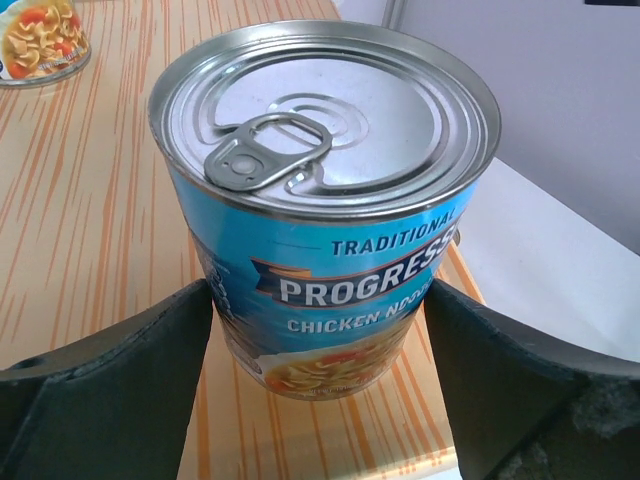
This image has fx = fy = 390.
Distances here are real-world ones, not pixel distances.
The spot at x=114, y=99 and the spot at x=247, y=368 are 8.8 in apart.
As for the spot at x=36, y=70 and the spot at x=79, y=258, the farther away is the spot at x=36, y=70.
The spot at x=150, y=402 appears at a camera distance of 3.7 in.
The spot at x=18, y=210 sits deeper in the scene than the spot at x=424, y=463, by 2.2 in.
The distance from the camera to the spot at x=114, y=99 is 10.6 in.
